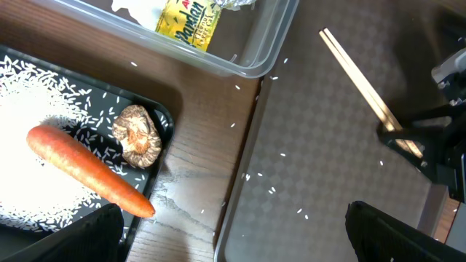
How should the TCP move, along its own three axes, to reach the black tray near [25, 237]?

0.214 m left; 0.131 m down; 0.096 m forward

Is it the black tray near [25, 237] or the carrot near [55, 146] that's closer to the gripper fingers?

carrot

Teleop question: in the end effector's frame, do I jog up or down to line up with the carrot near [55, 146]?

down

